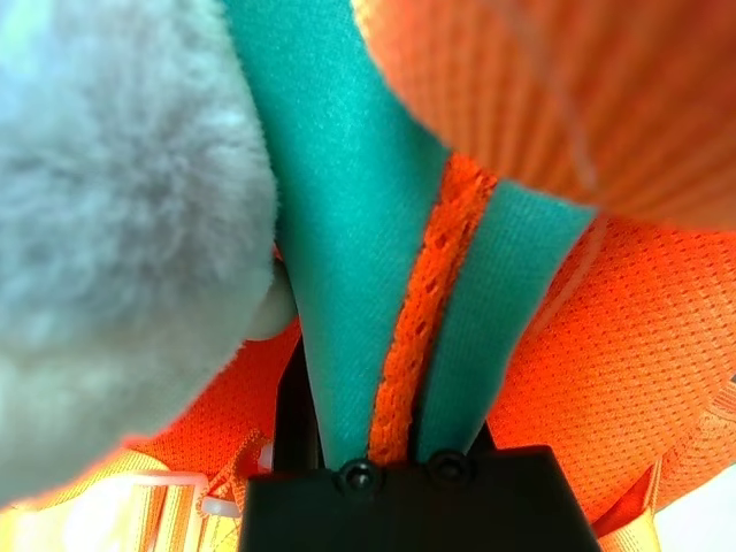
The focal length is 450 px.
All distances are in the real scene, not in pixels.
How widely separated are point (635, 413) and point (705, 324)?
0.03 metres

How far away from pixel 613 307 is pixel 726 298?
2.9 cm

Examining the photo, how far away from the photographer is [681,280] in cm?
11.7

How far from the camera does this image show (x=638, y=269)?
0.12 meters

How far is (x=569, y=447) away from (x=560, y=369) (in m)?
0.02

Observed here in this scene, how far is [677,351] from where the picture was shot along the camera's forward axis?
121 mm

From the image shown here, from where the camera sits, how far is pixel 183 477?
0.464ft

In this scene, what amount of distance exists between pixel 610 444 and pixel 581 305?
4.2cm

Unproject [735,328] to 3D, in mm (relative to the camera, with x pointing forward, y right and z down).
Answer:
(120, 100, 14)

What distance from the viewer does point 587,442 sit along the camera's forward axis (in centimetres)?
12.9

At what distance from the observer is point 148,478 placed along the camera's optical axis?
141mm

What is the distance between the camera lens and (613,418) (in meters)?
0.13

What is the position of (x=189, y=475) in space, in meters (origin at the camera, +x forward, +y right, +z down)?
(0.142, -0.054, 0.063)

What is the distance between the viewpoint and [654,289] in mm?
118
